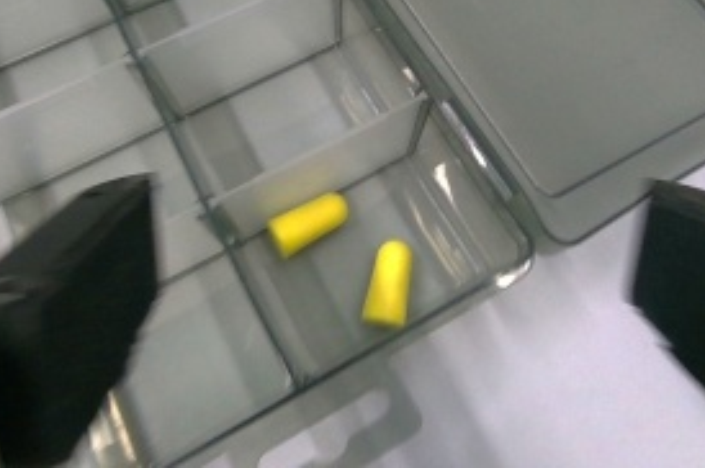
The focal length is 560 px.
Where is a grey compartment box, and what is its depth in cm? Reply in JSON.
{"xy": [454, 37], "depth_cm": 19.7}
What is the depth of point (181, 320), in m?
0.165
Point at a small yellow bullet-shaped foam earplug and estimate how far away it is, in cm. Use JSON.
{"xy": [310, 219], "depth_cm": 16.5}
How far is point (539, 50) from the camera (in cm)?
19.6
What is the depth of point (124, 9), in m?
0.199
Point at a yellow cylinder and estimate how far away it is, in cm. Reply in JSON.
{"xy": [387, 294], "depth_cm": 15.7}
